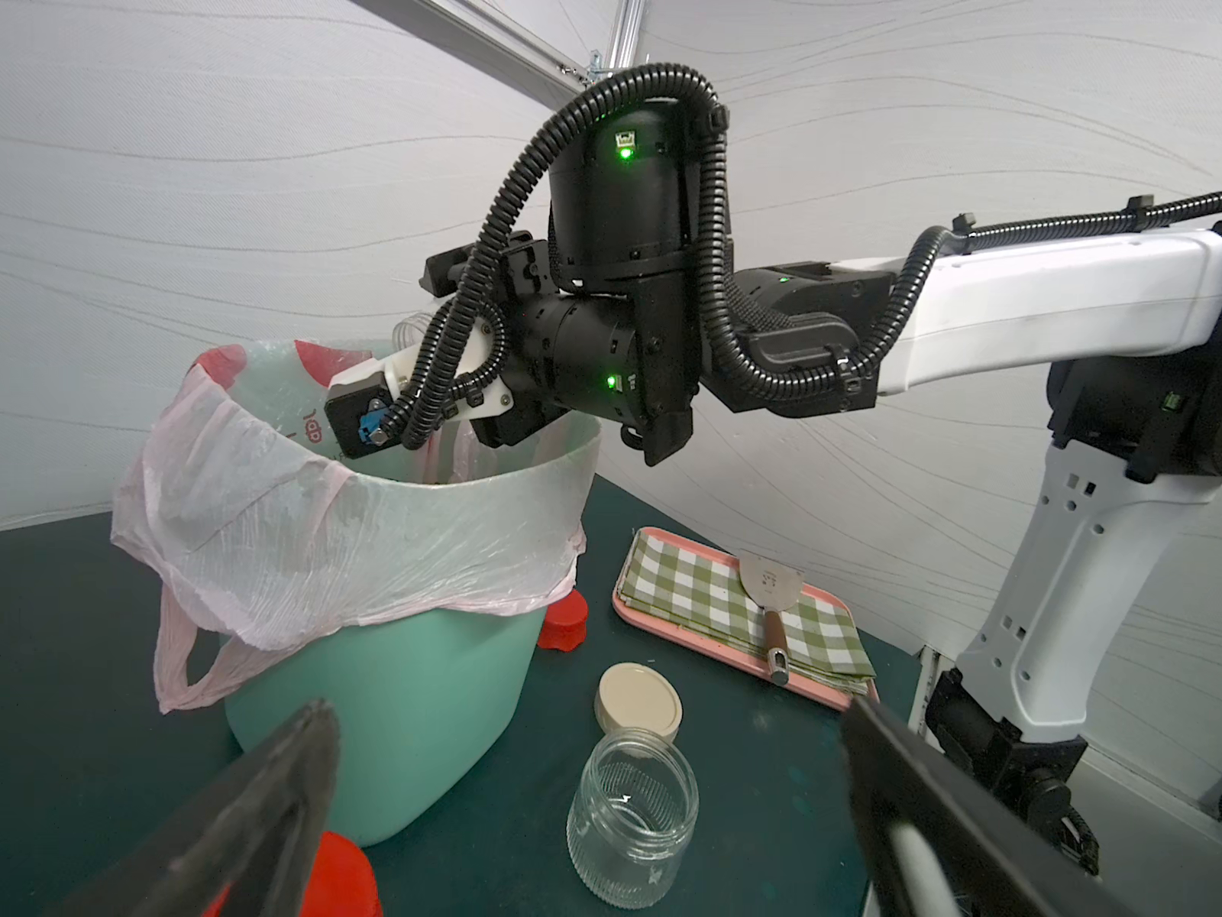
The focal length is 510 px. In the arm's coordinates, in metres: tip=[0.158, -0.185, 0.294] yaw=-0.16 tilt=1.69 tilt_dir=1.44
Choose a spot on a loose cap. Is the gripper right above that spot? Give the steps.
Loose cap: at (564, 623)
Going straight down, the gripper lands: below the image
Gap right in the image ≈ 0.035 m
Gap up in the image ≈ 0.350 m
Image right, in the arm's axes = (cos(yaw), sin(yaw)) = (cos(-0.16), sin(-0.16)) = (0.987, -0.159)
Image up, in the arm's axes = (-sin(yaw), cos(yaw)) = (0.159, 0.987)
Move = gap right × image right + gap up × image up = 0.035 × (0.987, -0.159) + 0.350 × (0.159, 0.987) = (0.090, 0.340) m
Target = tip + move = (0.158, -0.185) + (0.090, 0.340) = (0.248, 0.155) m
Distance to move = √(0.090² + 0.340²) = 0.352 m
Lined up (within 0.02 m)? 0.352 ≥ 0.02, so no
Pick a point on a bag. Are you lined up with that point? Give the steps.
Bag: at (308, 516)
Going straight down, the gripper lands: below the image
Gap right in the image ≈ -0.114 m
Gap up in the image ≈ 0.131 m
Image right, in the arm's axes = (cos(yaw), sin(yaw)) = (cos(-0.16), sin(-0.16)) = (0.987, -0.159)
Image up, in the arm's axes = (-sin(yaw), cos(yaw)) = (0.159, 0.987)
Move = gap right × image right + gap up × image up = -0.114 × (0.987, -0.159) + 0.131 × (0.159, 0.987) = (-0.092, 0.147) m
Target = tip + move = (0.158, -0.185) + (-0.092, 0.147) = (0.066, -0.038) m
Distance to move = √((-0.092)² + 0.147²) = 0.173 m
Lined up (within 0.02 m)? 0.173 ≥ 0.02, so no
